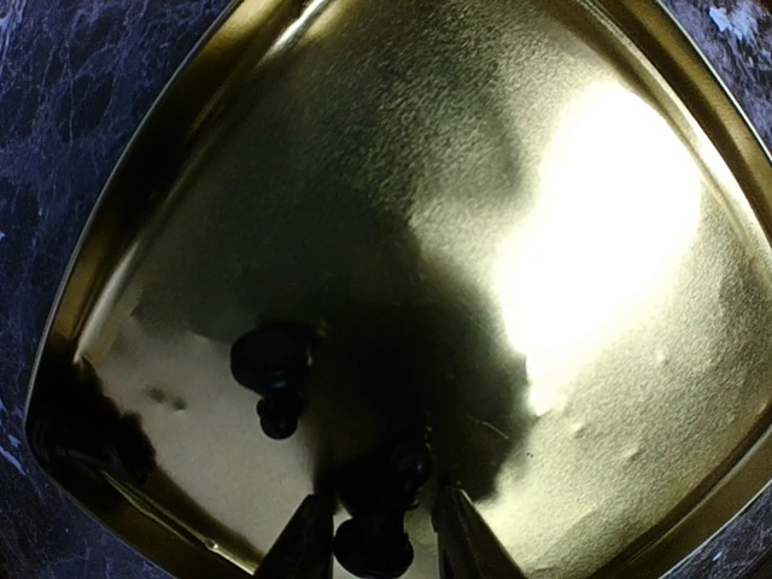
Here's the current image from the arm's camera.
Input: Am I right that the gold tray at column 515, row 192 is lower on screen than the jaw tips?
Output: No.
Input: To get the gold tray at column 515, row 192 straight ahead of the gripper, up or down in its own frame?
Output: Up.
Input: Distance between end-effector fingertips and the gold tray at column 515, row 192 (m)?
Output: Roughly 0.079m.
